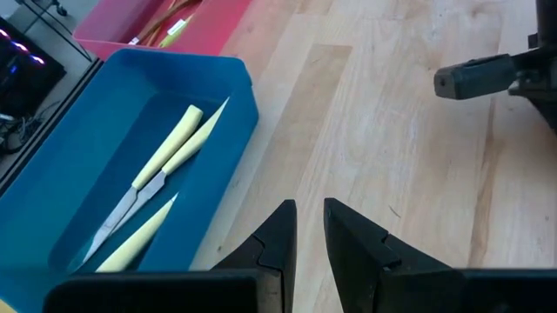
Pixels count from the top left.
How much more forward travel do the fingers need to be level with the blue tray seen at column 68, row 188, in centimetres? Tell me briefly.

About 18.6 centimeters, forward only.

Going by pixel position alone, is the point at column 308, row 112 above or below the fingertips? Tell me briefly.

In the camera image, the point at column 308, row 112 is above the fingertips.

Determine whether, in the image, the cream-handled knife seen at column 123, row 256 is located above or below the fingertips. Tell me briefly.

In the image, the cream-handled knife seen at column 123, row 256 is below the fingertips.

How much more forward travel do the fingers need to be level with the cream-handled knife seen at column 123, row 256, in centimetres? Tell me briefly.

About 11.4 centimeters, forward only.

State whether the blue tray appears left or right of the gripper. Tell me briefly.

Left, as far as I can tell.

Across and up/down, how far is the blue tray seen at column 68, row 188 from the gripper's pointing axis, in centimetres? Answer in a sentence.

The gripper should go 25.0 centimeters left and 8.2 centimeters down.

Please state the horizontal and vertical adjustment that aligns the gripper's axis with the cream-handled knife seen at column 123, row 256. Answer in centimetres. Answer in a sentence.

Move 15.5 centimeters left and 11.5 centimeters down.

